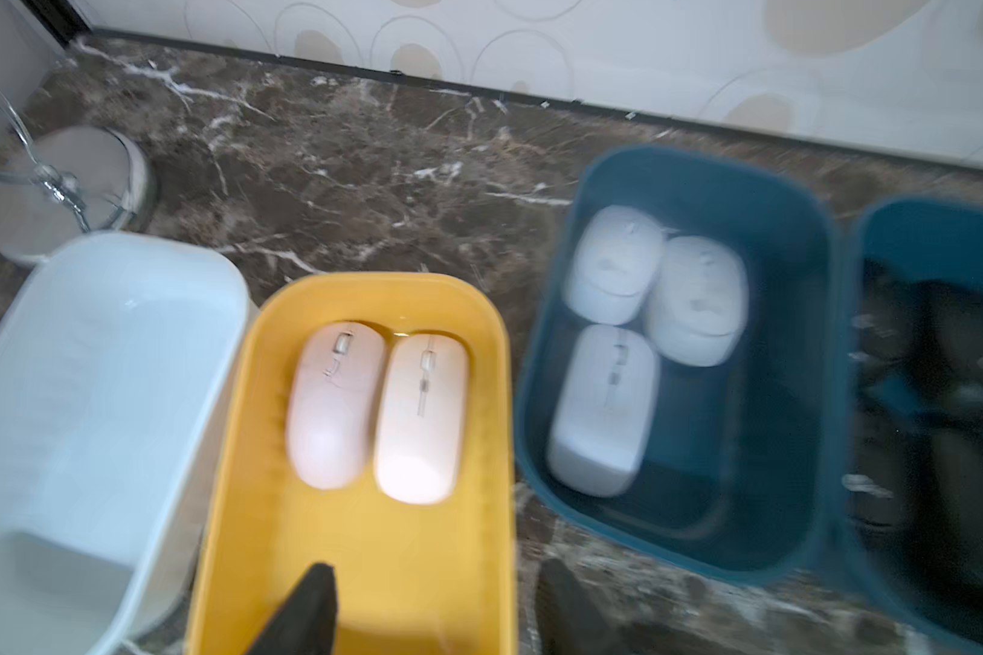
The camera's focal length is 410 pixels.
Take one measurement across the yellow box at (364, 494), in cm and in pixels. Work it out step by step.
Real size ≈ 16.4 cm
Edges: (214, 494), (511, 494)
Apparent size = 511 − 214 = 297 px
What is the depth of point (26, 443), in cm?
28.9
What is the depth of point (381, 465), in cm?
27.0
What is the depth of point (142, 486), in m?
0.297
